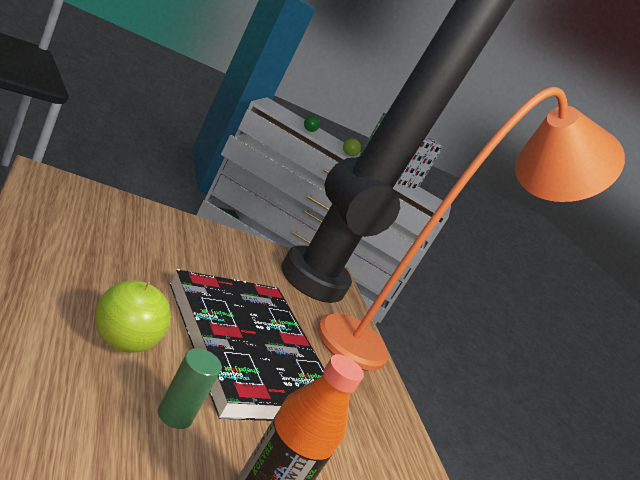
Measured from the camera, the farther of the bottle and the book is the book.
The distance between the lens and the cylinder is 610 mm.
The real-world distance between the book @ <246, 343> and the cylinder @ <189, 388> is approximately 164 mm.
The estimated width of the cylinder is 36 mm.
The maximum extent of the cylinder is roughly 81 mm.
